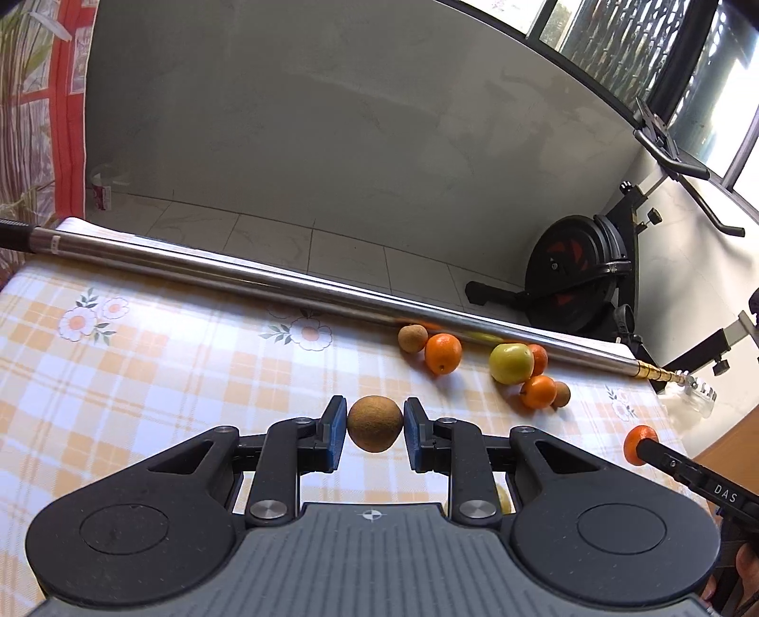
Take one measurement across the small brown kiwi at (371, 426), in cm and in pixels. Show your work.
True size ≈ 2.2 cm
Edges: (361, 448), (386, 397)
Size in the image = √((386 − 361)² + (448 − 397)²) = 57 px
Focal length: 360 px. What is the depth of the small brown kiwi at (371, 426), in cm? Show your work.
Depth = focal length × true size ÷ size in the image = 360 × 2.2 ÷ 57 = 13.9 cm
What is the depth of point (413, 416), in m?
0.12
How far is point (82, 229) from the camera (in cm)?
29.0
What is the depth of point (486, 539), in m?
0.05
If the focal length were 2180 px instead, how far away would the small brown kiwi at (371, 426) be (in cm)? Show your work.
Depth = focal length × true size ÷ size in the image = 2180 × 2.2 ÷ 57 = 84.1 cm
